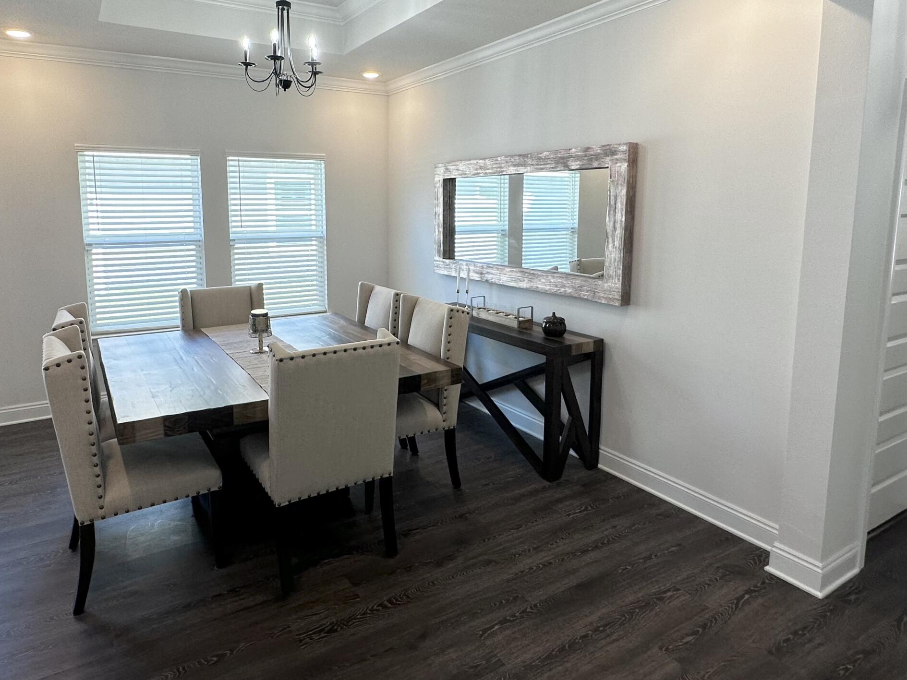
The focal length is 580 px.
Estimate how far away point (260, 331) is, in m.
3.316
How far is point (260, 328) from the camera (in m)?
3.316
